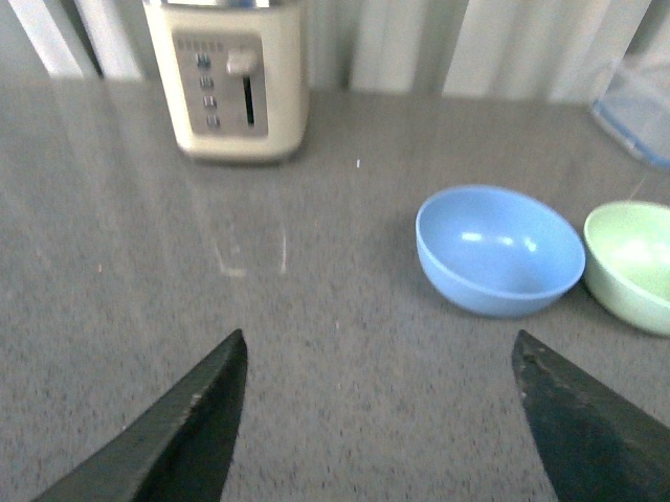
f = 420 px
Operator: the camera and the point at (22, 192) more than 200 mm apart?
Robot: yep
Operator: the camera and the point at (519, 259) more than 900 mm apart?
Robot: nope
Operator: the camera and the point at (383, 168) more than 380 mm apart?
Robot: yep
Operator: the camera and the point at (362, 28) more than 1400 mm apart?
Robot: nope
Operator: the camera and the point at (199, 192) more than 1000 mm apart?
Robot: nope
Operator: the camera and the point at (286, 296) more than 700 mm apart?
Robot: nope
